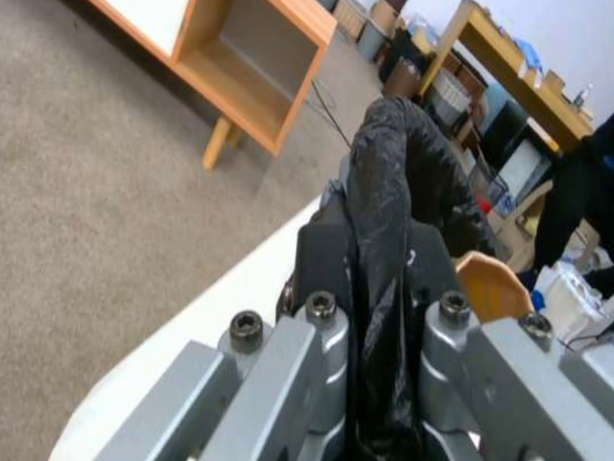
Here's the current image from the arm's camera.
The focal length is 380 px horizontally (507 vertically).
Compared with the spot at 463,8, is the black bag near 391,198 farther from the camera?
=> no
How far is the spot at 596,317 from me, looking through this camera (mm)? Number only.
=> 1495
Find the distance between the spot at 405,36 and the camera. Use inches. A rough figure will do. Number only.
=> 115
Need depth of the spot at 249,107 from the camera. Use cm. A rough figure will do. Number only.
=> 99
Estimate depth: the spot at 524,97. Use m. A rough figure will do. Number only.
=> 2.87
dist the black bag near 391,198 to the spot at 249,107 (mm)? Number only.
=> 934
